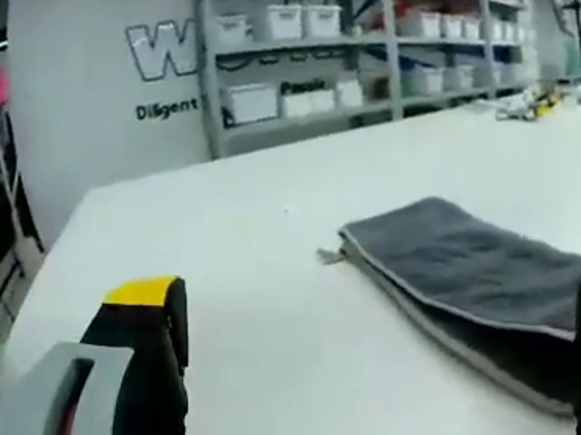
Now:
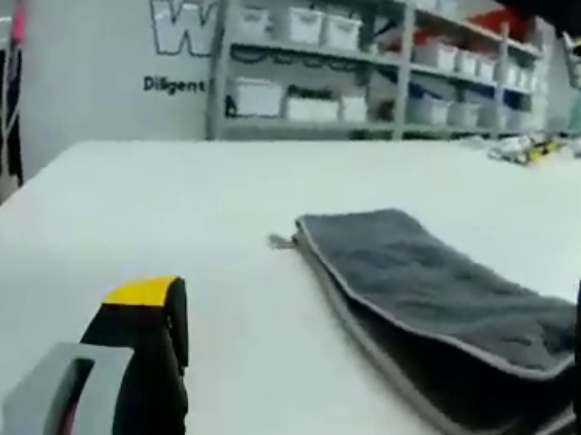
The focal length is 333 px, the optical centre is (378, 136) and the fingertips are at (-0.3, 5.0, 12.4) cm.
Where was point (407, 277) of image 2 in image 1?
[473, 269]
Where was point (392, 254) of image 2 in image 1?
[447, 246]
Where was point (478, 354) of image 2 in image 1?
[565, 336]
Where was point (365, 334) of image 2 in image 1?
[449, 335]
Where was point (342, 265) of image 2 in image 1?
[400, 268]
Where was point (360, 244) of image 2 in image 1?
[413, 243]
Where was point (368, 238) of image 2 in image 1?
[418, 235]
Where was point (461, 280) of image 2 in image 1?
[519, 259]
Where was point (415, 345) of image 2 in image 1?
[505, 338]
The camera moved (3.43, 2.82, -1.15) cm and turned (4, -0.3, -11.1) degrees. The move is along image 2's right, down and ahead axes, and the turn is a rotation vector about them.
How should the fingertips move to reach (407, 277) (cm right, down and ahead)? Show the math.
Same point in image 1: (473, 269)
Lens distortion: too large to triangulate
Depth by eye ≈ 30.1 cm
Right of the camera ≈ 2.8 cm
Down from the camera ≈ 13.6 cm
From the fingertips = (right, down, depth) - fingertips = (2.8, 13.6, 30.1) - (-0.3, 5.0, 12.4) = (3.1, 8.6, 17.7) cm
Between the fingers? no
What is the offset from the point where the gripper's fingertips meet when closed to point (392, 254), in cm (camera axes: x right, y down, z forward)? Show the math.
Same point in image 1: (447, 246)
Lens distortion: small
Without the rotation = (447, 246) rotated by (-4, 0.3, 11.1) degrees = (425, 284)
Shift in x = 425 - 392 = 33 px
Pixels from centre = 425 - 378 = 47 px
Depth = (focal length * move right - pixels from centre * move ahead) / shift = (333 * 3.43 - 47 * (-1.15)) / 33 = (1142.19 - (-54.05)) / 33 = 1196.24 / 33 = 36.2 cm
Right of the camera ≈ 1.5 cm
Down from the camera ≈ 13.3 cm
From the fingertips = (right, down, depth) - fingertips = (1.5, 13.3, 36.2) - (-0.3, 5.0, 12.4) = (1.8, 8.3, 23.8) cm
Between the fingers? no
